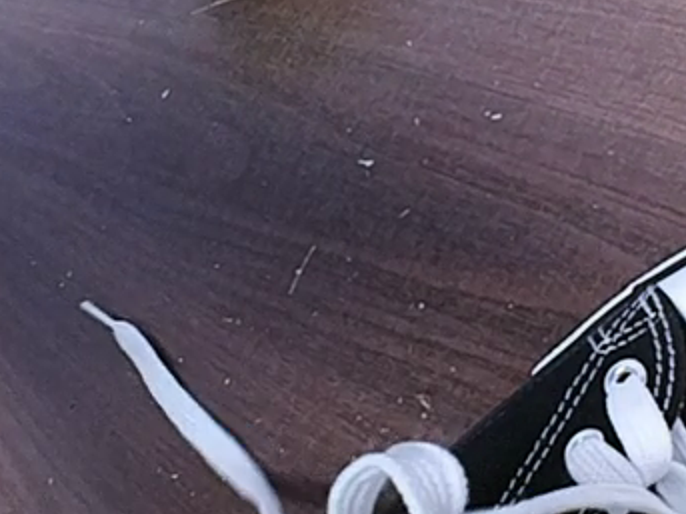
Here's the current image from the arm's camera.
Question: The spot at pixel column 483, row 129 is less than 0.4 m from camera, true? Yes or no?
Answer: Yes

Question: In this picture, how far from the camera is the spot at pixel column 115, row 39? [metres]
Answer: 0.349

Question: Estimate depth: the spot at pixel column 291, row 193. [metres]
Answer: 0.244

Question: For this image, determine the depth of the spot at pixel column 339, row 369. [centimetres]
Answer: 20.5

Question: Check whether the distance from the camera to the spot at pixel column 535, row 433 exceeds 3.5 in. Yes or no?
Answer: Yes

